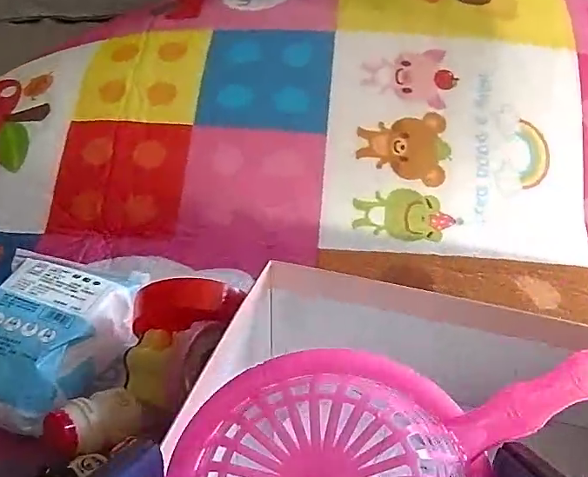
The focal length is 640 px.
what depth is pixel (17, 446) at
29.3 cm, roughly.

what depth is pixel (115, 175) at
46.8 cm, roughly.

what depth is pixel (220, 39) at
51.6 cm, roughly.

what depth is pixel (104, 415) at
27.8 cm, roughly.

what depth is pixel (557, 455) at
29.2 cm, roughly.

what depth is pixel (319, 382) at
12.9 cm, roughly.

